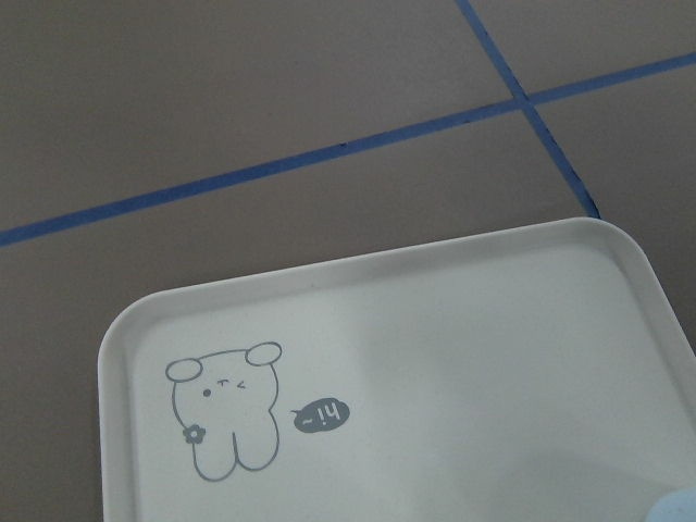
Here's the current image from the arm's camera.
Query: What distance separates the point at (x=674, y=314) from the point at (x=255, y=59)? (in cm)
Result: 31.6
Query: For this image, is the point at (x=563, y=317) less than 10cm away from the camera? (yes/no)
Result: no
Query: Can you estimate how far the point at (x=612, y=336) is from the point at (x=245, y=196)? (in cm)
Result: 23.1
